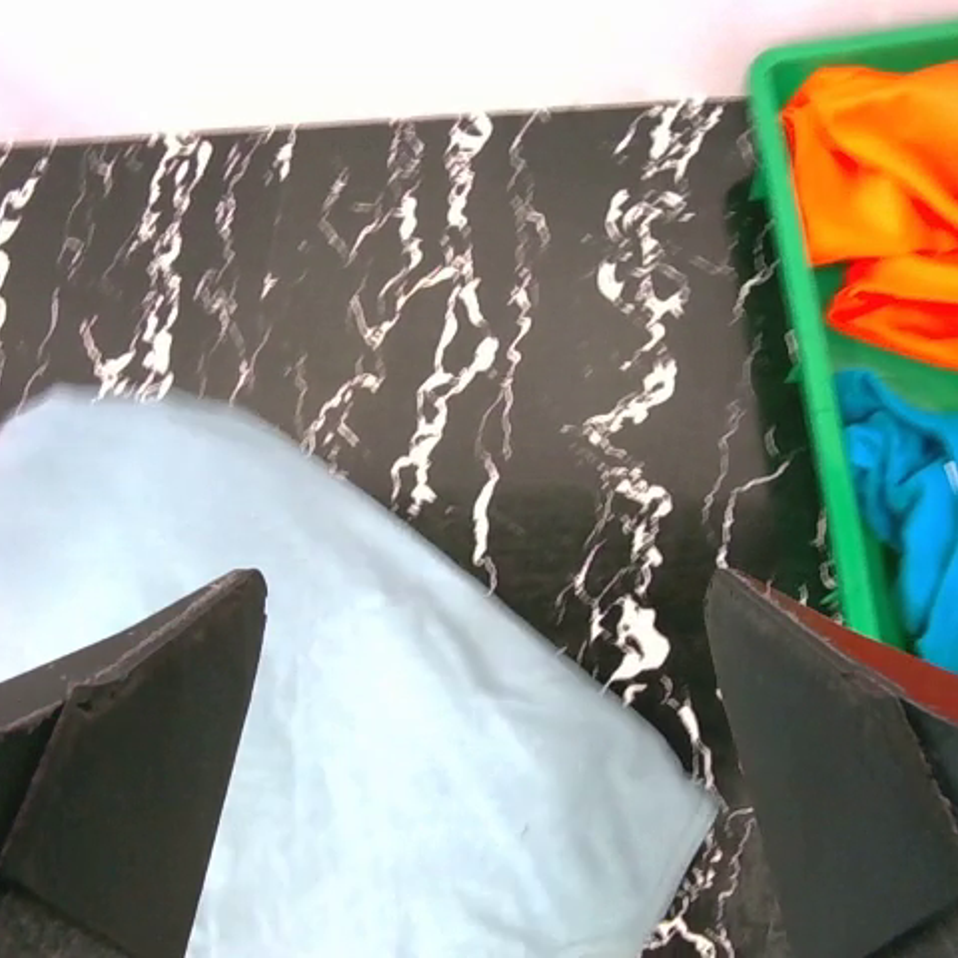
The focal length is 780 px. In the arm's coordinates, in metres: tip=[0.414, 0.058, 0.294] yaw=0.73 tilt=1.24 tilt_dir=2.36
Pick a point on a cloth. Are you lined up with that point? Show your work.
Cloth: at (446, 797)
Going straight down, the gripper lands at: (572, 711)
Gap right in the picture ≈ -0.067 m
Gap up in the picture ≈ -0.042 m
Picture right, in the arm's axes = (cos(yaw), sin(yaw)) = (cos(0.73), sin(0.73)) = (0.745, 0.667)
Picture up, in the arm's axes = (-sin(yaw), cos(yaw)) = (-0.667, 0.745)
Move = gap right · picture right + gap up · picture up = -0.067 · (0.745, 0.667) + (-0.042) · (-0.667, 0.745) = (-0.022, -0.076) m
Target = tip + move = (0.414, 0.058) + (-0.022, -0.076) = (0.392, -0.018) m
Length of the move = √((-0.022)² + (-0.076)²) = 0.079 m
Lined up (within 0.02 m)? 0.079 ≥ 0.02, so no
